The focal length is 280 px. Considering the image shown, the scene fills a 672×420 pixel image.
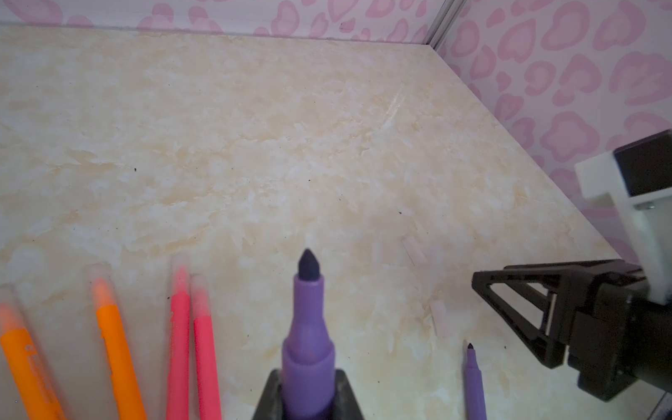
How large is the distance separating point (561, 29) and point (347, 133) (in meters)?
0.47

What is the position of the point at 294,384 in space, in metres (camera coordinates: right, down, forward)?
(-0.010, 0.040, 0.065)

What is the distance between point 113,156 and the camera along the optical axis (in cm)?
28.6

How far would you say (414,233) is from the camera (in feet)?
1.26

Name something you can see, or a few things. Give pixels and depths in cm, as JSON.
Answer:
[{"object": "beige marbled desk", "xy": [219, 149], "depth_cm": 34.2}]

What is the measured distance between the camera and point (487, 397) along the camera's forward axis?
0.30 metres

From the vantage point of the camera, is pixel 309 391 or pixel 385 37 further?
pixel 385 37

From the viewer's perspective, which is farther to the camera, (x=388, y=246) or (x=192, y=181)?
(x=388, y=246)

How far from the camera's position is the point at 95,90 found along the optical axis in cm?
32.3

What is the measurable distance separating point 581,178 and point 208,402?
307 millimetres

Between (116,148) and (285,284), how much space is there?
235 millimetres

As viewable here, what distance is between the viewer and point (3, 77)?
28.8 cm

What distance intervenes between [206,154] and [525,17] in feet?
2.25

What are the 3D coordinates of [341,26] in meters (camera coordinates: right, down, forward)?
(0.006, -0.364, 0.627)

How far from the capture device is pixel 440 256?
1.245ft

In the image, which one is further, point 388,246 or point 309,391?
point 388,246

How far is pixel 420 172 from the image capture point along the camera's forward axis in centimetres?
46.0

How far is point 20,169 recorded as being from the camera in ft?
0.80
